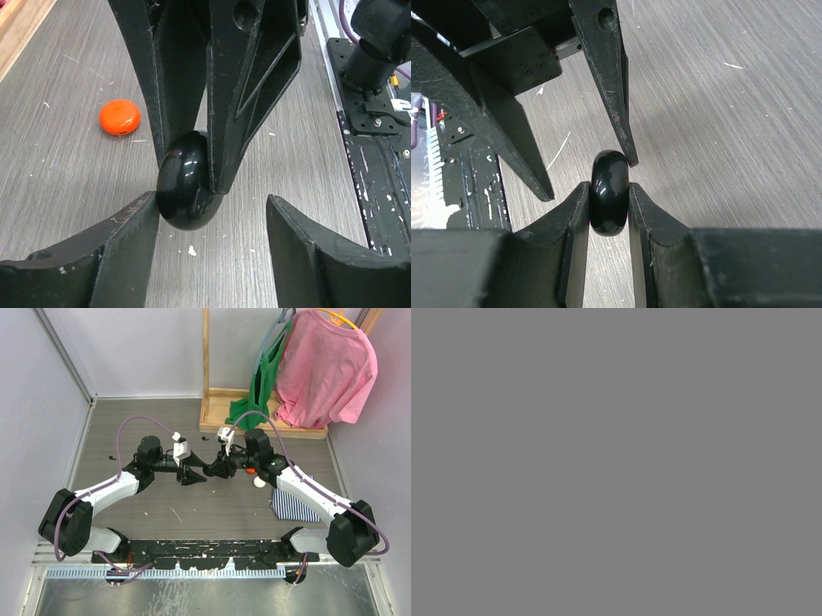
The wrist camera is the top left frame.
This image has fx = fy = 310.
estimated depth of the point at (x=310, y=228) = 9.6 cm
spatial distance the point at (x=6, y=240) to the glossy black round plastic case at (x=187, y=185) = 27.0 cm
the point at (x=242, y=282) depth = 29.7 cm
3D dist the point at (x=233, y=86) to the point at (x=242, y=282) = 23.8 cm
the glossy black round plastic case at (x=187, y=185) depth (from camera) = 13.1 cm
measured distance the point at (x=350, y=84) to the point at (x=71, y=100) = 38.9 cm
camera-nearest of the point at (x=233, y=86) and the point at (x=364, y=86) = the point at (x=233, y=86)
